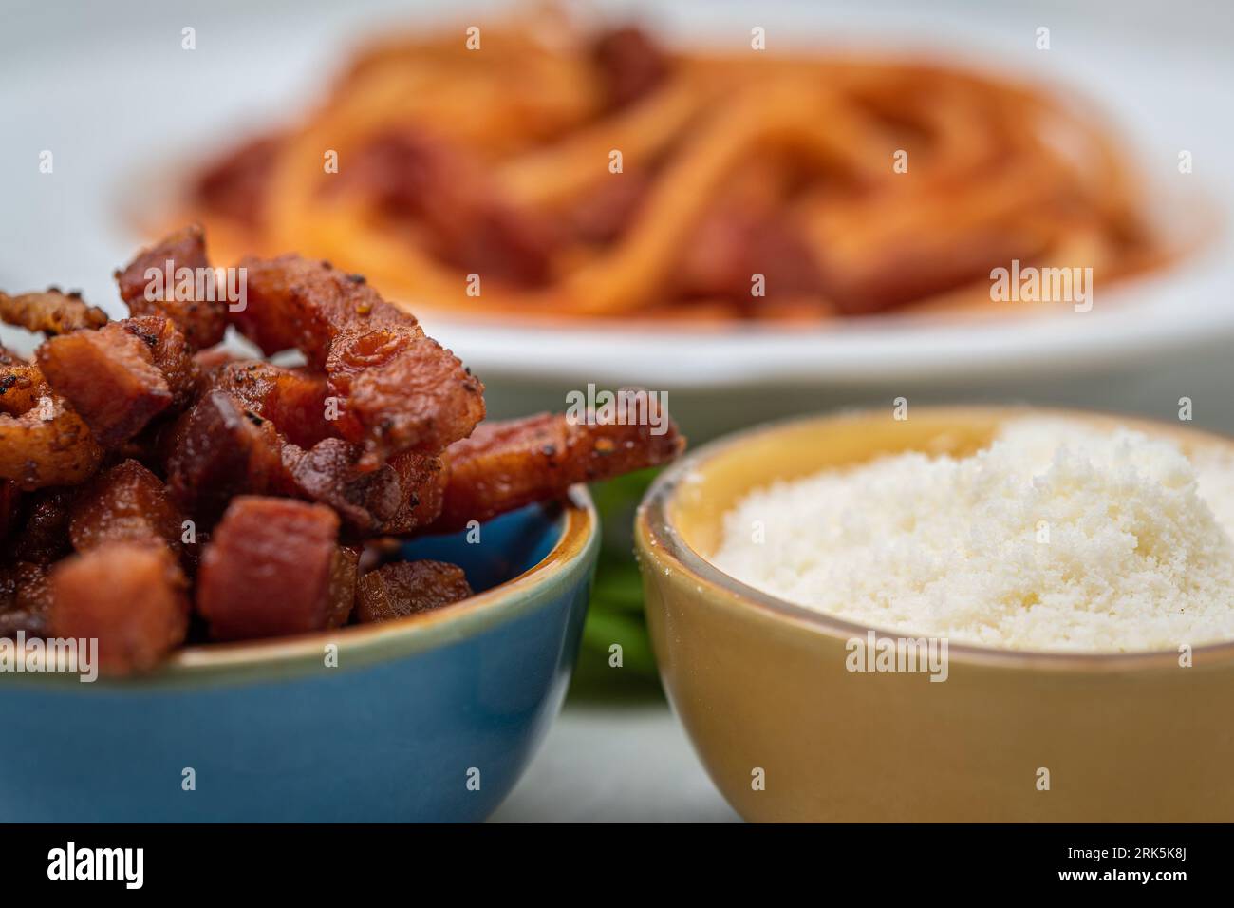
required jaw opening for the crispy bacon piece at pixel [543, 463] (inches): 0.4
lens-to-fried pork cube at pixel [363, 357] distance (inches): 10.2
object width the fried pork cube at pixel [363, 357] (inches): 0.5
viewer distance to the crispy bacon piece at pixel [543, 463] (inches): 10.9
